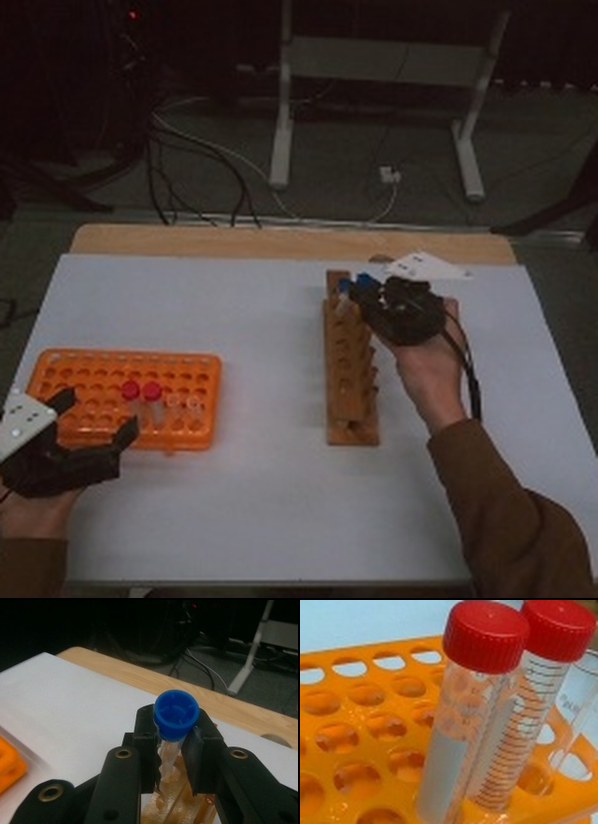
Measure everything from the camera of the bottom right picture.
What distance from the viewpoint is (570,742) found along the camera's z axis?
161 mm

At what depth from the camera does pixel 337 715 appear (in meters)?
0.176

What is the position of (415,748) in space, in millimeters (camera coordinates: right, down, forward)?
(-14, 15, 174)

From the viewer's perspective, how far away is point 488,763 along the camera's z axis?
5.82 inches

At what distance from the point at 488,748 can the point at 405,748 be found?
0.042 m

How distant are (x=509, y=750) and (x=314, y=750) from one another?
7.4cm

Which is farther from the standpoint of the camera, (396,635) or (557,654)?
(396,635)

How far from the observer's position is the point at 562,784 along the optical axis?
0.585 feet

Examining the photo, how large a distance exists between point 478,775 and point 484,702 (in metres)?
0.045

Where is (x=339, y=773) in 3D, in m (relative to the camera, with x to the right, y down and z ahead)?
(-0.042, 0.024, 0.158)

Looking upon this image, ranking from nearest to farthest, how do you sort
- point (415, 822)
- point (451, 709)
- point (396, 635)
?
point (451, 709), point (415, 822), point (396, 635)

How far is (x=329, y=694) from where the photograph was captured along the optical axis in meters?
0.186

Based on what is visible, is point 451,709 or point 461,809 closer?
point 451,709

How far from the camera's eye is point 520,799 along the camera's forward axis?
0.166 meters

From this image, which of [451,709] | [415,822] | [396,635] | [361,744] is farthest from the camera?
[396,635]

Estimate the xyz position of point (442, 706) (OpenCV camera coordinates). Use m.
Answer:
(-0.002, -0.002, 0.119)

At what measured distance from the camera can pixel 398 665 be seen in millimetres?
241

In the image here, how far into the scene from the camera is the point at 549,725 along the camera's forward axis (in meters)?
0.158

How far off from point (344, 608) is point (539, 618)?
257mm

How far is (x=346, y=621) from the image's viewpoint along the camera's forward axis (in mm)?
323

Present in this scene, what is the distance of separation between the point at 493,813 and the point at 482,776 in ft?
0.053

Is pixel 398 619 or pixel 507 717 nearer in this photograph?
pixel 507 717

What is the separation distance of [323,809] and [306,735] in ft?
0.118
